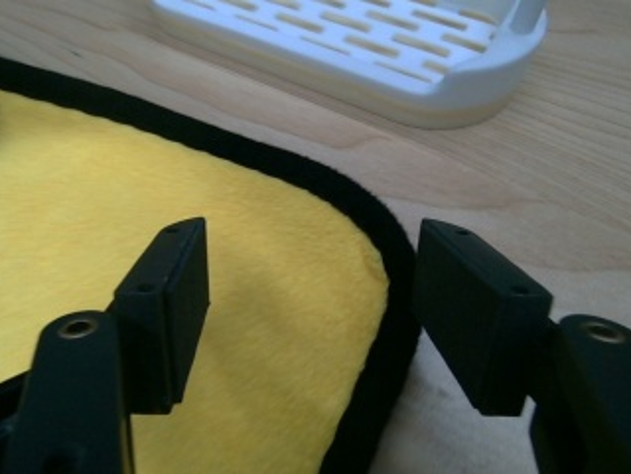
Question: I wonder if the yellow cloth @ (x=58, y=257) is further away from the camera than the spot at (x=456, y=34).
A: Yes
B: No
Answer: B

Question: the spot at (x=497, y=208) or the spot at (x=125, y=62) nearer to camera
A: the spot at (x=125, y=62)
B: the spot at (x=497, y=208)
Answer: B

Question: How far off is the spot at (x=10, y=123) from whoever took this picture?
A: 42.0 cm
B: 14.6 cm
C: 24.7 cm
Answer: B

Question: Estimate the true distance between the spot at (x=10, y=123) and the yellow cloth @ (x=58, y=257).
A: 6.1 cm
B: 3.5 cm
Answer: A

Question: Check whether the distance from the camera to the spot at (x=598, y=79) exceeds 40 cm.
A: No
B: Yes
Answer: A

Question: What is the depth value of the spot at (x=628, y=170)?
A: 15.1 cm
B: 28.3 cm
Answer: A

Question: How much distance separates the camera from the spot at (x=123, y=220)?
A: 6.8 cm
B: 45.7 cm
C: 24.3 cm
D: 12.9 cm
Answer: D

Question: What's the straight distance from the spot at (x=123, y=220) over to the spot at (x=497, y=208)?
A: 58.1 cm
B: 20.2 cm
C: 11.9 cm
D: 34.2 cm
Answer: C

